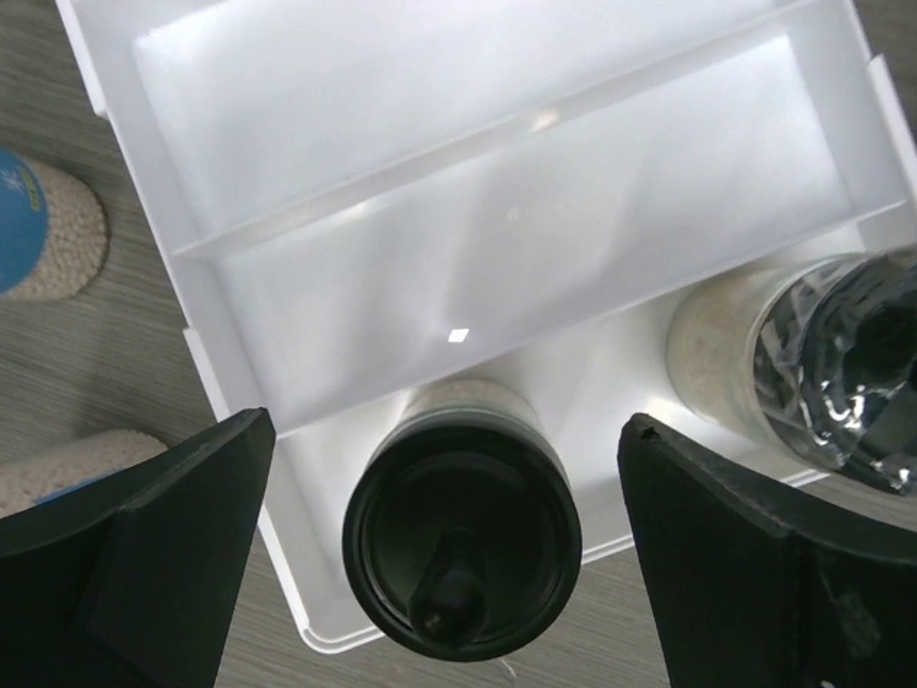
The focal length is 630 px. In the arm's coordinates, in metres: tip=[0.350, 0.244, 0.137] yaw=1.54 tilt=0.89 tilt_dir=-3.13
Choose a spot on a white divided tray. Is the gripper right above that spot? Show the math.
White divided tray: at (435, 165)
Where the gripper would land: (442, 418)
Offset right in the image: about -0.009 m
Offset up in the image: about 0.094 m
Image right, in the arm's axes = (cos(yaw), sin(yaw)) = (cos(1.54), sin(1.54)) = (0.031, 1.000)
Image up, in the arm's axes = (-sin(yaw), cos(yaw)) = (-1.000, 0.031)
Move = offset right * image right + offset up * image up = -0.009 * (0.031, 1.000) + 0.094 * (-1.000, 0.031) = (-0.094, -0.006) m
Target = tip + move = (0.350, 0.244) + (-0.094, -0.006) = (0.256, 0.238) m
Distance to move = sqrt((-0.094)^2 + (-0.006)^2) = 0.094 m
Lined up (within 0.02 m)? 0.094 >= 0.02, so no
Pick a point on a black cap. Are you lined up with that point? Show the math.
Black cap: at (461, 520)
Where the gripper would land: (442, 418)
Offset right in the image: about 0.005 m
Offset up in the image: about -0.025 m
Image right, in the arm's axes = (cos(yaw), sin(yaw)) = (cos(1.54), sin(1.54)) = (0.031, 1.000)
Image up, in the arm's axes = (-sin(yaw), cos(yaw)) = (-1.000, 0.031)
Move = offset right * image right + offset up * image up = 0.005 * (0.031, 1.000) + (-0.025) * (-1.000, 0.031) = (0.025, 0.004) m
Target = tip + move = (0.350, 0.244) + (0.025, 0.004) = (0.375, 0.248) m
Distance to move = sqrt(0.025^2 + 0.004^2) = 0.025 m
Lined up (within 0.02 m)? 0.025 >= 0.02, so no
